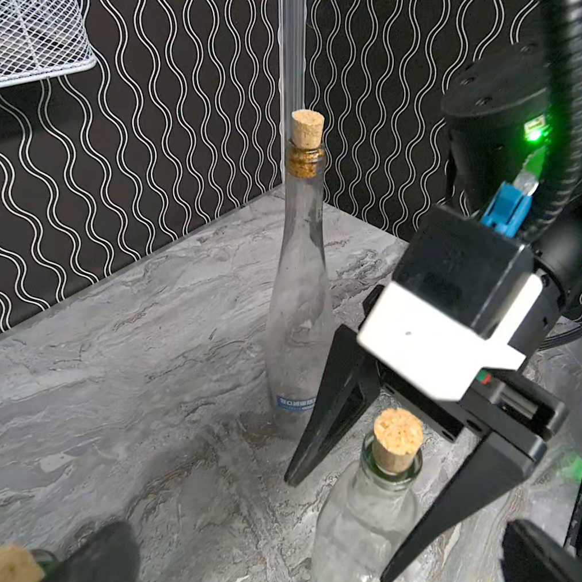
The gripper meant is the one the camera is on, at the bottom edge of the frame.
Only counting the approach direction, the tall bottle @ (299, 287) is forward of the fingertip plane by 24.9 cm.
Only counting the approach direction, the short corked bottle @ (362, 528) is forward of the fingertip plane by 8.2 cm.
I need to move sideways to line up with the tall bottle @ (299, 287), and the move is 2.1 cm to the left.
To bring the tool in line with the short corked bottle @ (362, 528), nudge it right.
